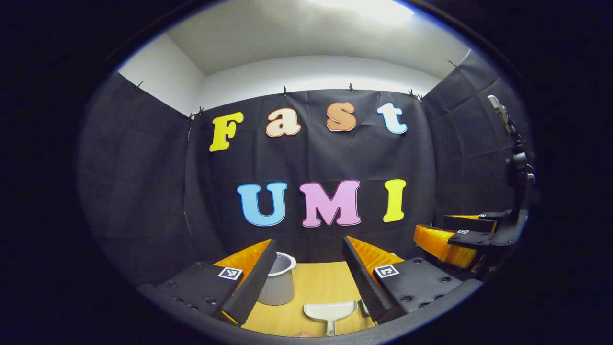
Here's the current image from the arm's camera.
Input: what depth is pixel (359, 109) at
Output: 70.1 cm.
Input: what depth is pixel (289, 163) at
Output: 72.0 cm.
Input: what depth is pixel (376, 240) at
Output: 65.4 cm.
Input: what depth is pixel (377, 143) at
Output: 68.2 cm.
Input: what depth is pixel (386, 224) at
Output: 65.4 cm.
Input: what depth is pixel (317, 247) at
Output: 68.1 cm.
